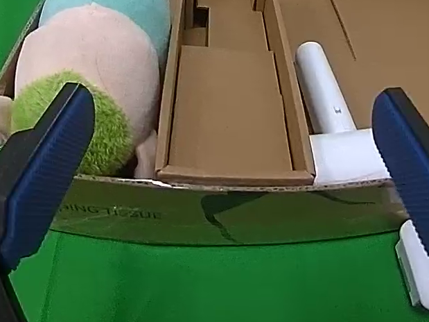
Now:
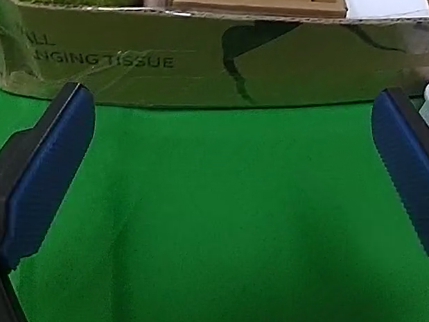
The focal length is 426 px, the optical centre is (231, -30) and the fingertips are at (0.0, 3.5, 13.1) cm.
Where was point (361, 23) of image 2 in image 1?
[327, 189]
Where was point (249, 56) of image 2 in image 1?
[228, 213]
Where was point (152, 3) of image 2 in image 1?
[145, 163]
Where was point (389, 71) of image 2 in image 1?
[362, 217]
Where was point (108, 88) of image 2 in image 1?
[108, 228]
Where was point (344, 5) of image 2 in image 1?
[312, 172]
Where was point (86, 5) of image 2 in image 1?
[83, 174]
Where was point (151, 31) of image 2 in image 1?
[139, 195]
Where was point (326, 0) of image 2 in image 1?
[298, 167]
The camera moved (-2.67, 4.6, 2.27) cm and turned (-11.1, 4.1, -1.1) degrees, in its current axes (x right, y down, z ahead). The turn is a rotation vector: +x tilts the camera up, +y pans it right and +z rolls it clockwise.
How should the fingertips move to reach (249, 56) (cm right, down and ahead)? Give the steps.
In image 1: (228, 213)
Lens distortion: too large to triangulate
Depth by eye ≈ 18.9 cm
Right of the camera = (x - centre x) * depth / focal length = (249 - 231) * 18.9 / 426 = 0.8 cm
Down from the camera = (y - centre y) * depth / focal length = (56 - (-30)) * 18.9 / 426 = 3.8 cm
From the fingertips = (right, down, depth) - fingertips = (0.8, 3.8, 18.9) - (0.0, 3.5, 13.1) = (0.8, 0.3, 5.8) cm
Would the fingertips close on that exact spot? no
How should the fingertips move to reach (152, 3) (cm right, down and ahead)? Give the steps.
In image 1: (145, 163)
Lens distortion: too large to triangulate
Depth by eye ≈ 19.9 cm
Right of the camera = (x - centre x) * depth / focal length = (152 - 231) * 19.9 / 426 = -3.7 cm
Down from the camera = (y - centre y) * depth / focal length = (3 - (-30)) * 19.9 / 426 = 1.5 cm
From the fingertips = (right, down, depth) - fingertips = (-3.7, 1.5, 19.9) - (0.0, 3.5, 13.1) = (-3.7, -2.0, 6.8) cm
Would the fingertips close on that exact spot? no
